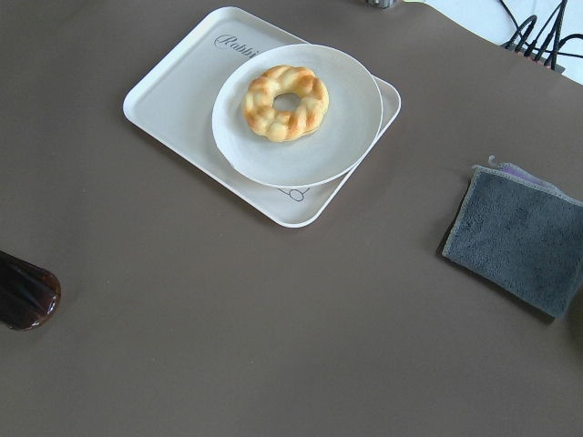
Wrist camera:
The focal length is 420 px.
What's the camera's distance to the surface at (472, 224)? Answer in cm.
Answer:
43.5cm
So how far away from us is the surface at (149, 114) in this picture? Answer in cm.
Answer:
54.8cm
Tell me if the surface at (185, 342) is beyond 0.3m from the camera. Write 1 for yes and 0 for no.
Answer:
1
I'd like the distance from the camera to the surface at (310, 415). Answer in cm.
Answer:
39.2cm
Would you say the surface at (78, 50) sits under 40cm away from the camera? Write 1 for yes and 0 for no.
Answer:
0
